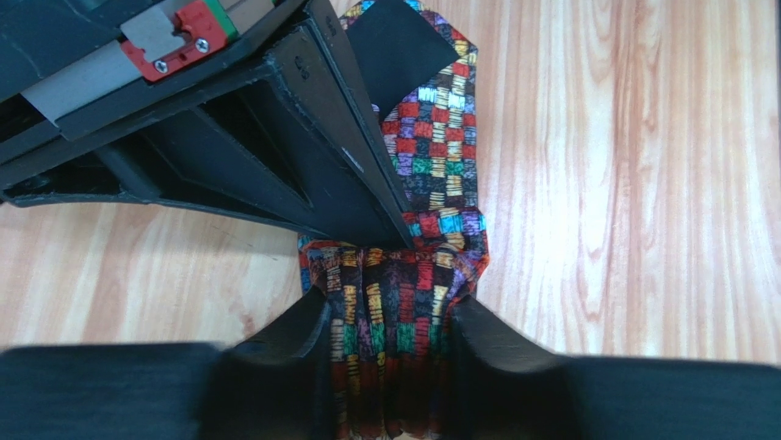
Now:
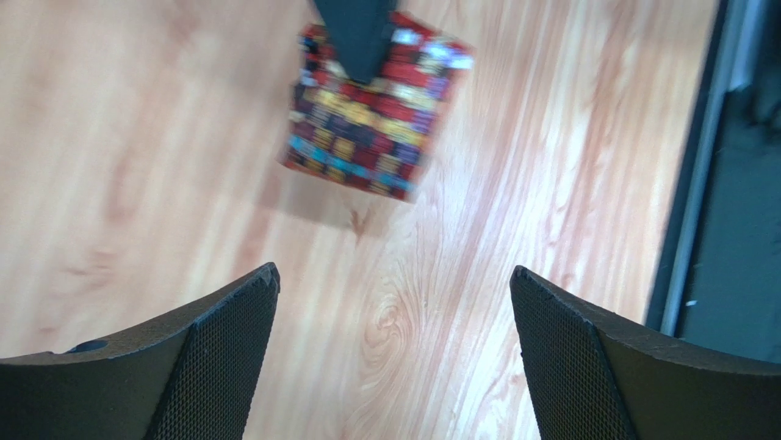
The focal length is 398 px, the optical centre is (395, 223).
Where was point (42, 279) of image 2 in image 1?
out of view
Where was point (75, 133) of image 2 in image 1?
out of view
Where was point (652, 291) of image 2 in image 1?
out of view
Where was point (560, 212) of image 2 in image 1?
[596, 257]
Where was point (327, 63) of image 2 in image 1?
moved
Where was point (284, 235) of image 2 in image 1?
hidden
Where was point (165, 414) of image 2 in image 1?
on the gripper
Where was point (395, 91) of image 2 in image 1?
moved
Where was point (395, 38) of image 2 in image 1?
moved
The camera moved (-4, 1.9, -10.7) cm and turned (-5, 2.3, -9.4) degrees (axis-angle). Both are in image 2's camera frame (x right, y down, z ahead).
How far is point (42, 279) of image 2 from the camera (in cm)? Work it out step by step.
In image 1: out of view, so can't triangulate
Depth: about 24.9 cm
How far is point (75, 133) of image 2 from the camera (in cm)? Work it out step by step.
In image 1: out of view, so can't triangulate
Depth: about 25.9 cm
